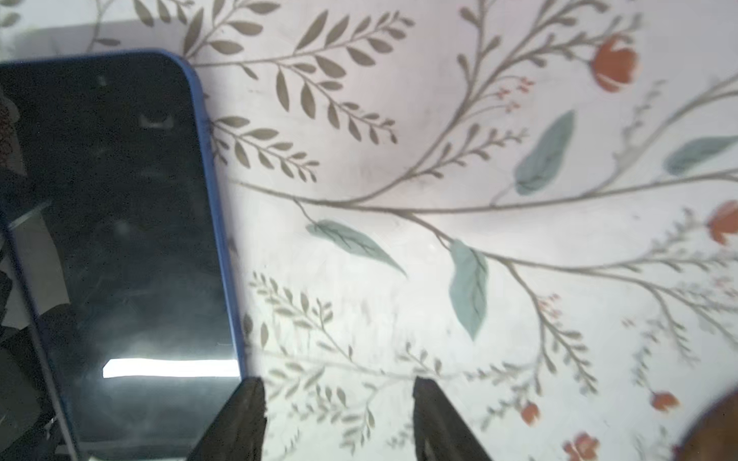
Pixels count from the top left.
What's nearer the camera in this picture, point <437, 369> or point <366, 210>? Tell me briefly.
Of point <437, 369> and point <366, 210>, nearest the camera position is point <366, 210>.
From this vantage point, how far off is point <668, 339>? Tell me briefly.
In this image, the depth of point <668, 339> is roughly 15.4 centimetres.
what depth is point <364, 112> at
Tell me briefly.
From where the picture was taken, point <364, 112> is about 11.6 centimetres away.
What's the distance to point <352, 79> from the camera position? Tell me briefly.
Point <352, 79> is at a depth of 11.2 centimetres.
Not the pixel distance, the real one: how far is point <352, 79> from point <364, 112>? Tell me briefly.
Straight-line distance, point <352, 79> to point <364, 112>: 1.1 centimetres.
